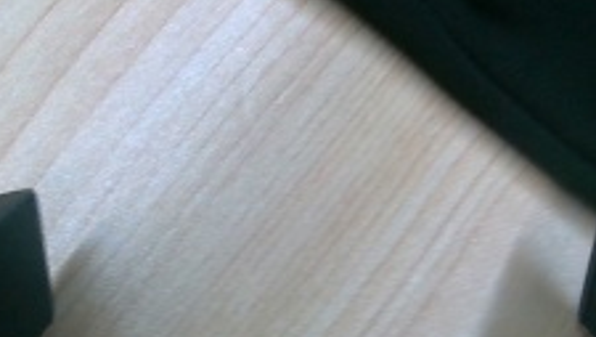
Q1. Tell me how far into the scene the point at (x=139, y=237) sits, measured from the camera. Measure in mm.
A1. 101 millimeters

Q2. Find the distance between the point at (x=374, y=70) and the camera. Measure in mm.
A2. 117 millimeters

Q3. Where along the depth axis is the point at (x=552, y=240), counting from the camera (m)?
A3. 0.105 meters

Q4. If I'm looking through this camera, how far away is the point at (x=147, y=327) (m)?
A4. 0.095 meters

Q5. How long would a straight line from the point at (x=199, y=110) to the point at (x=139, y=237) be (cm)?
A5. 2.7 centimeters

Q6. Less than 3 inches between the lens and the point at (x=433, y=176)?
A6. Nope

